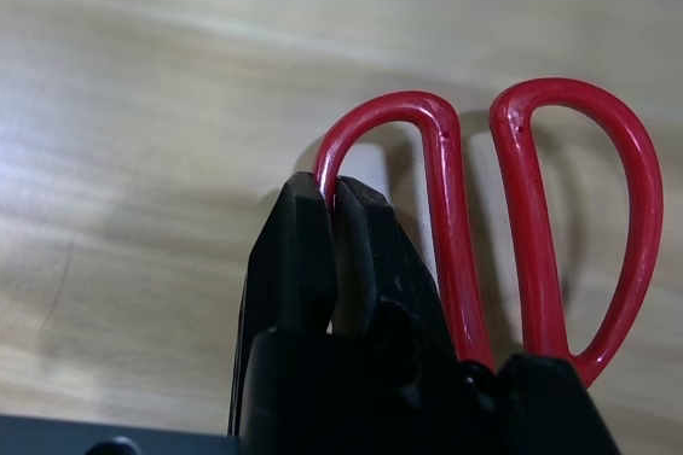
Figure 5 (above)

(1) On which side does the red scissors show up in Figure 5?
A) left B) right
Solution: B)
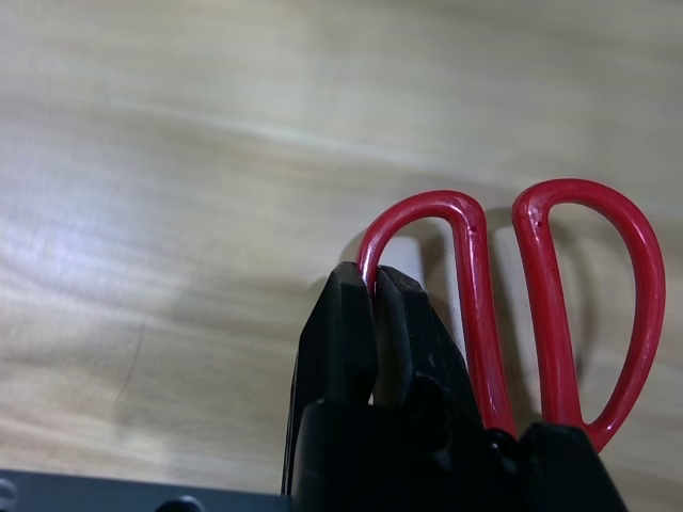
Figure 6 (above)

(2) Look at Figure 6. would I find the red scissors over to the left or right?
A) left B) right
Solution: B)
